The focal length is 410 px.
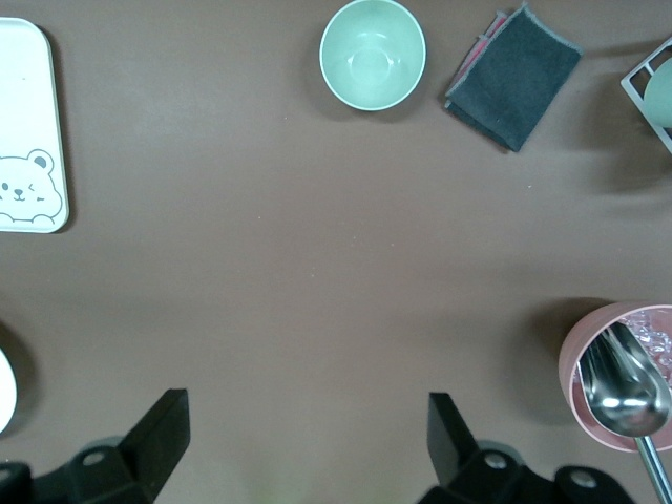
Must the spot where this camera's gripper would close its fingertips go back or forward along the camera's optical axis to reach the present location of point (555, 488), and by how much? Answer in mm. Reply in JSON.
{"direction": "back", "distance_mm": 67}

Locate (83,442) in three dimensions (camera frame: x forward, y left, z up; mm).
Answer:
(625, 396, -293)

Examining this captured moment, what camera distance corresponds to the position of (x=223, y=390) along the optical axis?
600 millimetres

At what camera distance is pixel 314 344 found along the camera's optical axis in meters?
0.581

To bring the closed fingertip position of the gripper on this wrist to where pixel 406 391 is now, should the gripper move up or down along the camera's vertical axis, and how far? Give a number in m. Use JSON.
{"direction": "down", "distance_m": 0.141}

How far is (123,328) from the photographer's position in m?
0.585

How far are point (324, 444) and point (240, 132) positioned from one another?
46.7 cm

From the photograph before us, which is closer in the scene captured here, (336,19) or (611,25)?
(336,19)

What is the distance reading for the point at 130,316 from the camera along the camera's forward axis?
581 mm

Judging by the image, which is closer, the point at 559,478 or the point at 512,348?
the point at 559,478

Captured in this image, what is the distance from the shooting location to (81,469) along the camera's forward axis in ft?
0.330

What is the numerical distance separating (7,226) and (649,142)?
86.1 centimetres

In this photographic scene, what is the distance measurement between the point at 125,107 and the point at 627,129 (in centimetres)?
64.4

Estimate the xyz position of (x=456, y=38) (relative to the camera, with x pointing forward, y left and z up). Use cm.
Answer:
(49.5, -14.4, 26.5)

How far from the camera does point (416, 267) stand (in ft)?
1.818

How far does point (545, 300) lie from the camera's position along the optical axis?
558 millimetres

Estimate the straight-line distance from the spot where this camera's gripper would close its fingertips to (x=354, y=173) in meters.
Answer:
0.404

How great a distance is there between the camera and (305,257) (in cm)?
55.6

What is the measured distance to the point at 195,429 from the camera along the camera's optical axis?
2.016ft

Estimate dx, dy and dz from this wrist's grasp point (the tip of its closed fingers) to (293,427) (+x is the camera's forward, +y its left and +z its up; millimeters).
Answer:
(445, 57, -202)

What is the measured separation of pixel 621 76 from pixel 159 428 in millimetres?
615

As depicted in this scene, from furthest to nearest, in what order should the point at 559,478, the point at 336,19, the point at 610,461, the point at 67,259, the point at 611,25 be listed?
the point at 610,461 > the point at 67,259 > the point at 611,25 > the point at 336,19 > the point at 559,478

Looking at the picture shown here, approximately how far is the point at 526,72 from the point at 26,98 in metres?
0.633

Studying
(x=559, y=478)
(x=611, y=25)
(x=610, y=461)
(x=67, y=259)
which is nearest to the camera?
(x=559, y=478)

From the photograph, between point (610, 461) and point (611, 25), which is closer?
point (611, 25)

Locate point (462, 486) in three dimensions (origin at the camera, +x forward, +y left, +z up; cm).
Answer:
(9.4, -2.9, -5.4)

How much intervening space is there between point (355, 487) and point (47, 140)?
0.664 metres
